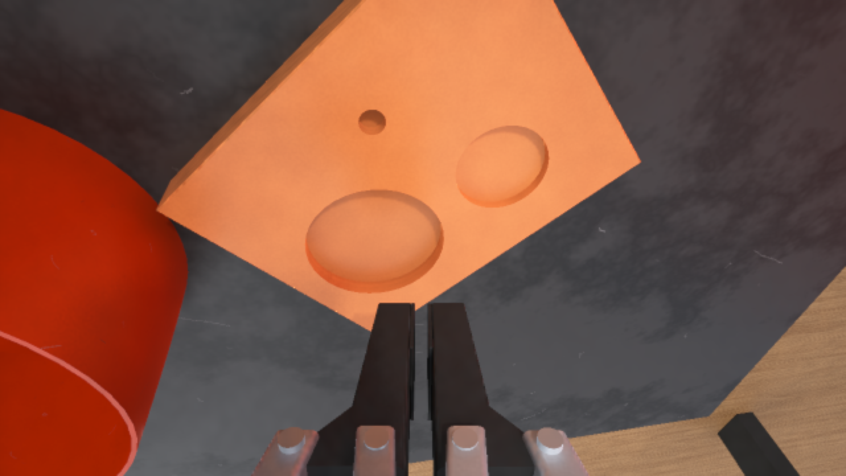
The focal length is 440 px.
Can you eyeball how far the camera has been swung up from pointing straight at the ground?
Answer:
42 degrees
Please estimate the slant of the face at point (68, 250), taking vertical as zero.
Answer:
1 degree
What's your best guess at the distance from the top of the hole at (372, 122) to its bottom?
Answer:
0.5 cm
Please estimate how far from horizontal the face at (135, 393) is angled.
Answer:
90 degrees
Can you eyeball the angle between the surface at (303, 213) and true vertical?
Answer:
90 degrees
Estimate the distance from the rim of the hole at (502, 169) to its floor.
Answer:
0.3 cm
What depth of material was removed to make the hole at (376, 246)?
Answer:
0.6 cm
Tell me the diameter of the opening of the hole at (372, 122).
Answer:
0.7 cm
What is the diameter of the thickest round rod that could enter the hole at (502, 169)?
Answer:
2.9 cm
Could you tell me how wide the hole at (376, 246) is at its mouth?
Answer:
4.6 cm
